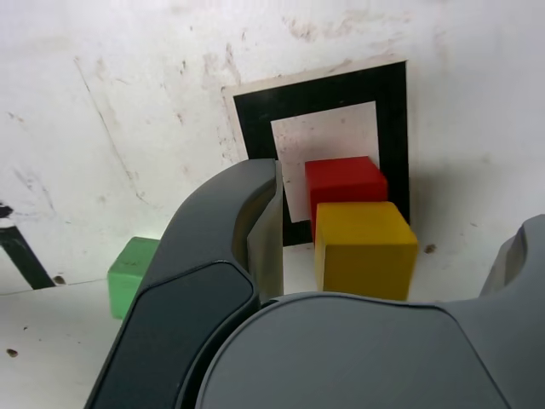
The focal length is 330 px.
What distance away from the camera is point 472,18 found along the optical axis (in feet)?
0.527

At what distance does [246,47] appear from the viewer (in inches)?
6.75

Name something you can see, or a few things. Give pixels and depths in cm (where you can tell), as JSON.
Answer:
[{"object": "green cube", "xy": [132, 276], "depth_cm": 20.1}, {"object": "red cube", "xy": [345, 180]}, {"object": "yellow cube", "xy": [367, 247]}]

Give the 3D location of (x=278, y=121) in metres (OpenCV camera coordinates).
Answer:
(0.005, -0.047, 0.189)

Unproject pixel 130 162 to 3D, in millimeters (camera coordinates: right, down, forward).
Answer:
(-86, -26, 205)

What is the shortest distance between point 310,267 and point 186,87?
0.142m

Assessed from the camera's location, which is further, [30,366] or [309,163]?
[30,366]

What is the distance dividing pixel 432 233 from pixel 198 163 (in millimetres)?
158

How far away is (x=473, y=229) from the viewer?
0.216m

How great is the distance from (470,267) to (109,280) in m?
0.240

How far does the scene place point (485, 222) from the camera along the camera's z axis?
0.213 metres

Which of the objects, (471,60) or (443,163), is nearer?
(471,60)

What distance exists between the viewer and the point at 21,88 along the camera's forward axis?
0.187 m

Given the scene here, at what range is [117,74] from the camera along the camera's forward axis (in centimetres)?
18.1

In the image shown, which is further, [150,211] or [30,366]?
[30,366]

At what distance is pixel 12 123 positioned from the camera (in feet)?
0.645

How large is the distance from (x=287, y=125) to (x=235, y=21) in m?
0.059

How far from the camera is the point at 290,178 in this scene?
20.4 cm
